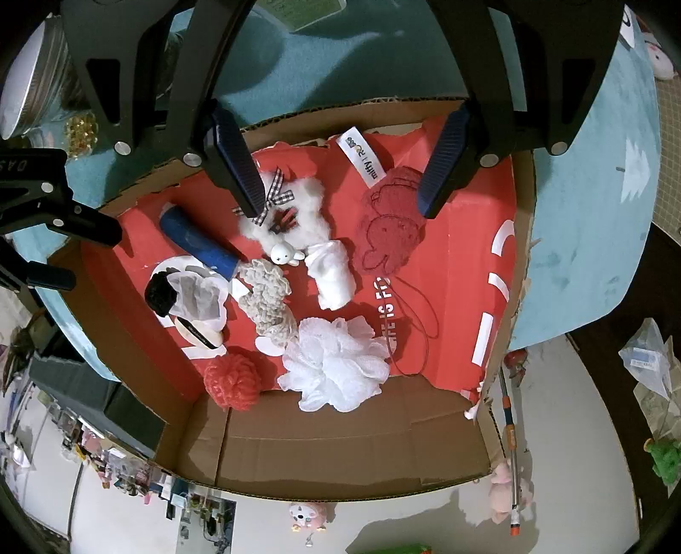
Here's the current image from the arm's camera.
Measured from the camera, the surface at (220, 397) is 8.6 in away.
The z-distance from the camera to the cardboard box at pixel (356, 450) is 8.7 in.
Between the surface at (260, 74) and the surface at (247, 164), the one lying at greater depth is the surface at (260, 74).
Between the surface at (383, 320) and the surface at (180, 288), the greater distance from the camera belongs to the surface at (383, 320).
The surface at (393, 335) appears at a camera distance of 9.6 in.
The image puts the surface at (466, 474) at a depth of 6.8 in.
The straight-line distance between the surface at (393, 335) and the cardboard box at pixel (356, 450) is 4.8 in.
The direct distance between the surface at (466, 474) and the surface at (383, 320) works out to 6.7 in.
